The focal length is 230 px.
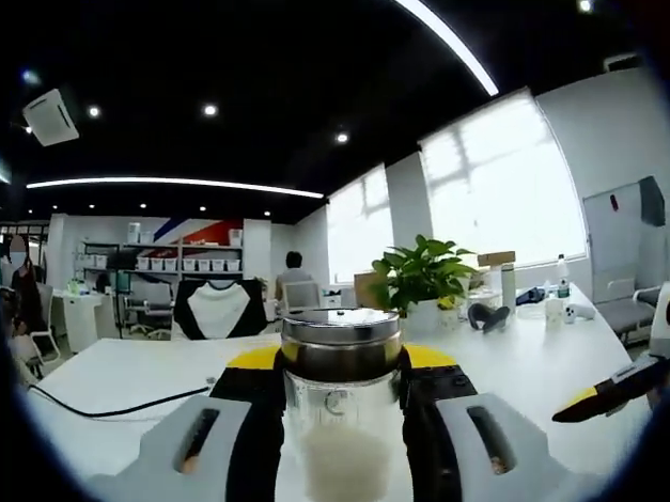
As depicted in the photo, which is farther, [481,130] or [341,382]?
[481,130]

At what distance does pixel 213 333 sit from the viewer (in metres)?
0.85

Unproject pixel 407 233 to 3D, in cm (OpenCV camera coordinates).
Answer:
(93.1, -22.6, 277.8)

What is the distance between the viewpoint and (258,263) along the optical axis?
190.13 inches

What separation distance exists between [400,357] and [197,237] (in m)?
5.34

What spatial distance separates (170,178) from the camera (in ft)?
8.73

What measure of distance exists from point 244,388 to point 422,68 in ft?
8.59

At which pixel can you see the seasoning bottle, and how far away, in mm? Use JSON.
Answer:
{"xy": [340, 417], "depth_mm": 71}

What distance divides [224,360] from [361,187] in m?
3.46

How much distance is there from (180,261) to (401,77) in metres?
4.87

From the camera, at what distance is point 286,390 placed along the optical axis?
8.3cm

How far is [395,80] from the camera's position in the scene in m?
1.82

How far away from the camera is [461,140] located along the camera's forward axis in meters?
2.08

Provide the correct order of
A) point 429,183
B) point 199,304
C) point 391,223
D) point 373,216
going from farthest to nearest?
point 373,216, point 391,223, point 429,183, point 199,304

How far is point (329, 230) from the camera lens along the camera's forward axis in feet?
14.50

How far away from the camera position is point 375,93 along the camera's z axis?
2048 millimetres

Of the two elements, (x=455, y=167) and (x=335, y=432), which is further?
(x=455, y=167)

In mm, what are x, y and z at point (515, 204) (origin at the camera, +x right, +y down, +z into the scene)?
(1728, -445, 1611)
